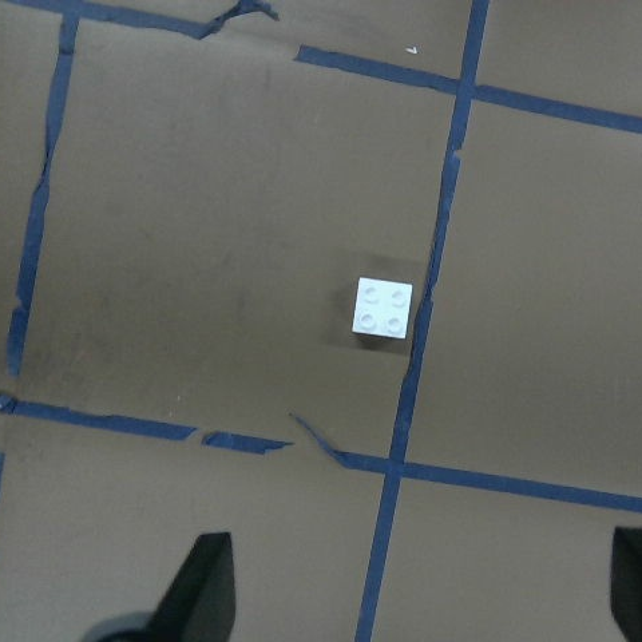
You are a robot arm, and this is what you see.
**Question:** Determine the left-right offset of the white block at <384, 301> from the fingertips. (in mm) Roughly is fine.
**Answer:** Left by 6 millimetres.

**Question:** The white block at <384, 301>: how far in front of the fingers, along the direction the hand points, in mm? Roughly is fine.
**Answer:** Approximately 209 millimetres.

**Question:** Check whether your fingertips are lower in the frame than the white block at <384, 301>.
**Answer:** Yes.

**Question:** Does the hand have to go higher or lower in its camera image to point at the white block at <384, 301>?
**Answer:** Up.

